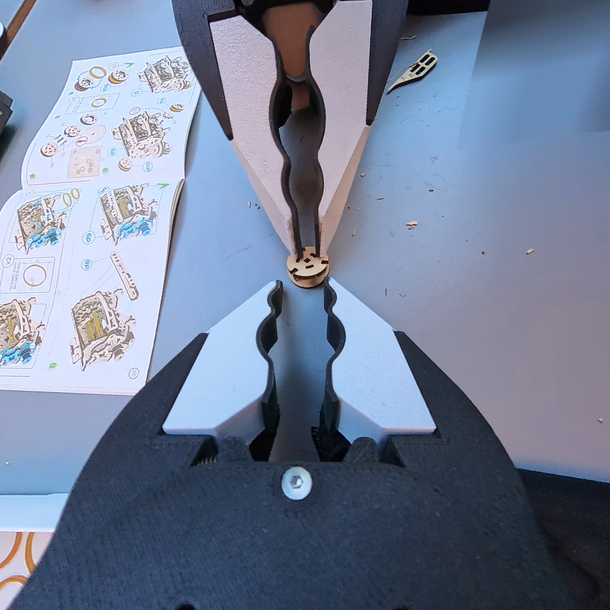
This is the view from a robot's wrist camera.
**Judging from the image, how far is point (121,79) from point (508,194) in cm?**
33.7

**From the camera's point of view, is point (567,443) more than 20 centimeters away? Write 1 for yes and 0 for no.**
0

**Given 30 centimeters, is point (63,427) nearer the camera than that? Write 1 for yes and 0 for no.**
1

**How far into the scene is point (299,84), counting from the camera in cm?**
15.2

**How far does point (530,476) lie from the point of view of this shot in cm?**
11.1

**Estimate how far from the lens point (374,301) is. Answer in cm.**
15.0

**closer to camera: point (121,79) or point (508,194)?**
point (508,194)

